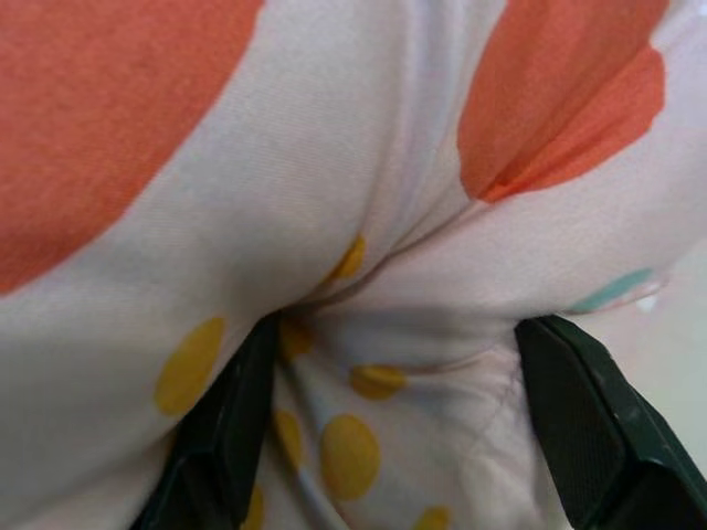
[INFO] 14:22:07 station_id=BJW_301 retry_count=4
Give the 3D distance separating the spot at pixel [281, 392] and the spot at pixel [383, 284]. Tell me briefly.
4 cm or so.
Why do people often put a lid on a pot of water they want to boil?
A lid traps heat and steam, so the water boils sooner.
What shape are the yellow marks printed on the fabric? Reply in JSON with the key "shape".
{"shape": "rounded ovals"}
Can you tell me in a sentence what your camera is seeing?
A close-up of pale, creased fabric printed with orange shapes and yellow spots, with two dark gripper fingers pressed against it.
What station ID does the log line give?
The station ID is BJW_301.
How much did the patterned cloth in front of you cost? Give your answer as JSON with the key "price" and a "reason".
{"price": null, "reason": "I can't tell what the cloth cost from a photo."}
